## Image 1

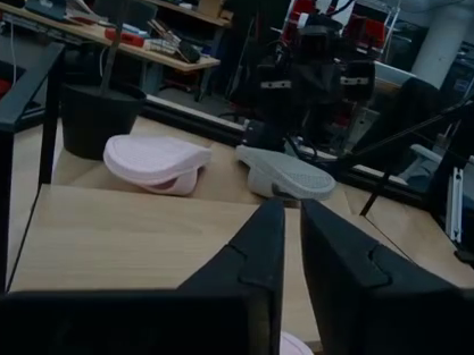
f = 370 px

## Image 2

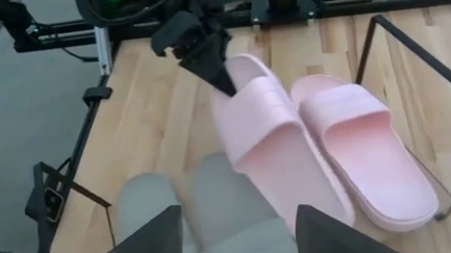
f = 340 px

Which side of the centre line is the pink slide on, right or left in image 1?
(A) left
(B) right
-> A
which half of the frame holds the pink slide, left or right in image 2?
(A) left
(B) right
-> B
